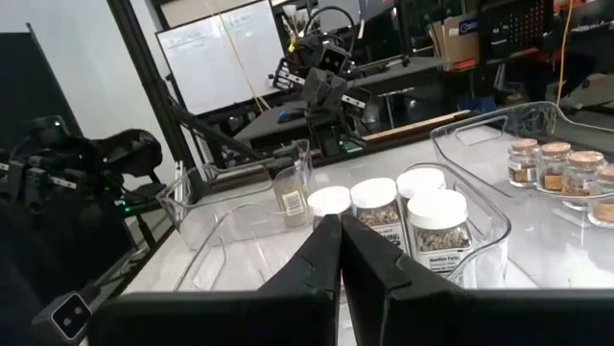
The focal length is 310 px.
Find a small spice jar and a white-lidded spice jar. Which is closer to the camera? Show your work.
Small spice jar: pixel (523, 159), depth: about 41.9 cm
White-lidded spice jar: pixel (374, 192), depth: about 30.0 cm
Comparison: 30.0 < 41.9
Closer: white-lidded spice jar
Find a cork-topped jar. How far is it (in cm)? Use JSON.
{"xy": [587, 161], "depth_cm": 33.9}
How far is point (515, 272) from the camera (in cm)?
30.7
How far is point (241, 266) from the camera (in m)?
0.448
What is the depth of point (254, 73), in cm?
314.0
